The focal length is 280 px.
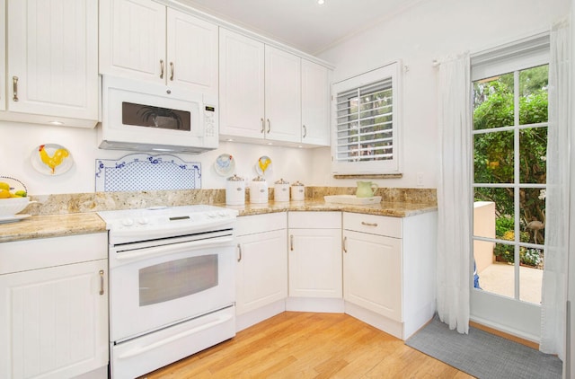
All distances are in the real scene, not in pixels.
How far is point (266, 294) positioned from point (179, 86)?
1691 millimetres

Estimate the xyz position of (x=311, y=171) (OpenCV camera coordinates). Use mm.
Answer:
(287, -222, 3377)

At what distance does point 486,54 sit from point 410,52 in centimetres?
62

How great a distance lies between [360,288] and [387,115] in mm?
1544

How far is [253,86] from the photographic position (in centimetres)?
246

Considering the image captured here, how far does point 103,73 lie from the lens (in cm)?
177

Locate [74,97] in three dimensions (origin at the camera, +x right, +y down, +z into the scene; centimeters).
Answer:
(-129, -55, 169)

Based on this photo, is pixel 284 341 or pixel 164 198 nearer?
pixel 284 341

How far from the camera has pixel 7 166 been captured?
174cm

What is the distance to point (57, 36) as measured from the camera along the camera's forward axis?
1.63 m

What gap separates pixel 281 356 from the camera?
177cm

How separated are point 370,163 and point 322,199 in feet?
2.23

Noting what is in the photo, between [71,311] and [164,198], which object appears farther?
[164,198]

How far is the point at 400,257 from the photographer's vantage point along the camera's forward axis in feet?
6.23

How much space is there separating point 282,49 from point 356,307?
93.7 inches

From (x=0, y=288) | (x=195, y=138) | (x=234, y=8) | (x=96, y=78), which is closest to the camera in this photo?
(x=0, y=288)

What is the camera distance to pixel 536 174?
6.11ft

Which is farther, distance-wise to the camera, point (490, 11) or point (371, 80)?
point (371, 80)

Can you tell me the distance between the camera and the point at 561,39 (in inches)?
63.7

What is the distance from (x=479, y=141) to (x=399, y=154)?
1.95 ft

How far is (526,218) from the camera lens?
191 cm

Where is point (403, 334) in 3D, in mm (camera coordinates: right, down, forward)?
(799, 997, 1925)

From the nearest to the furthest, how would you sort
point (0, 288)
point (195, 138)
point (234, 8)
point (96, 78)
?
point (0, 288) → point (96, 78) → point (195, 138) → point (234, 8)
